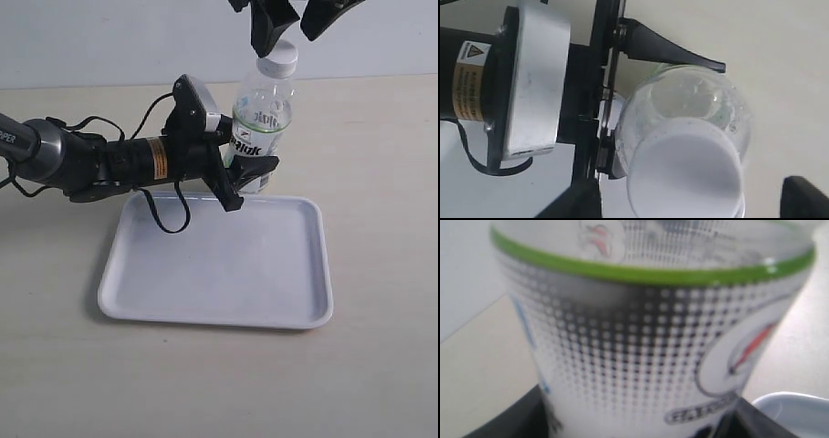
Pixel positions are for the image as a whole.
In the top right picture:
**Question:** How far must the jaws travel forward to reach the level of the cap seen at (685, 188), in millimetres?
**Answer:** 13 mm

